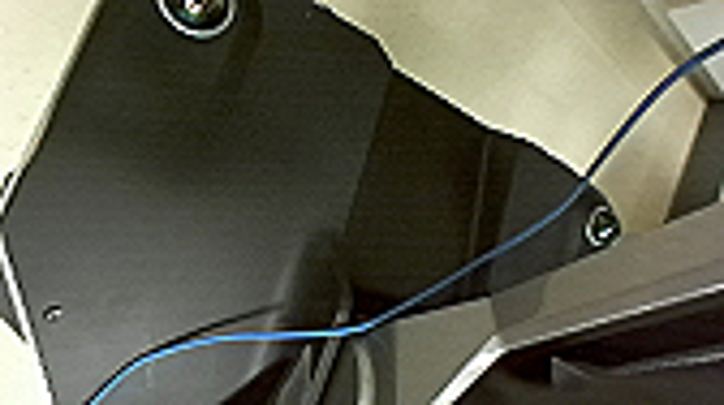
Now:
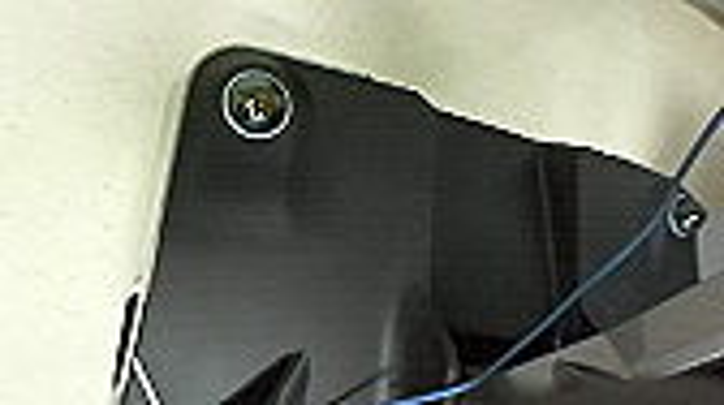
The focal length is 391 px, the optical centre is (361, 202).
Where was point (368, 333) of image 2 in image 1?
[268, 266]
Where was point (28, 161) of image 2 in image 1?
out of view
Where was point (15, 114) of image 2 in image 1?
out of view
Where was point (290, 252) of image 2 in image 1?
[202, 165]
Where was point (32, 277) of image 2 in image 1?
out of view
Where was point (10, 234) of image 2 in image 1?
out of view
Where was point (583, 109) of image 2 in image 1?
[542, 118]
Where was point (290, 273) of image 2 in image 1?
[197, 187]
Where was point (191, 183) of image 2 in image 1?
[101, 62]
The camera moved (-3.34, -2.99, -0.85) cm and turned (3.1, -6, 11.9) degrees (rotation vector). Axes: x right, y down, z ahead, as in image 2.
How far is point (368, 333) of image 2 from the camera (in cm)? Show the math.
Match in image 1: (268, 266)
Lens distortion: small
Without the rotation = (268, 266) rotated by (-3.1, 6, -11.9) degrees = (326, 300)
Shift in x = 326 − 368 = -42 px
Pixels from centre = 326 − 361 = -35 px
Depth = (focal length × move right − pixels from centre × move ahead) / shift = (391 × (-3.34) − (-35) × (-0.85)) / (-42) = (-1305.94 − 29.75) / (-42) = -1335.69 / (-42) = 31.8 cm
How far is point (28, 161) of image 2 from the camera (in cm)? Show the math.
Match in image 1: out of view, so can't triangulate
Depth ≈ 49.9 cm
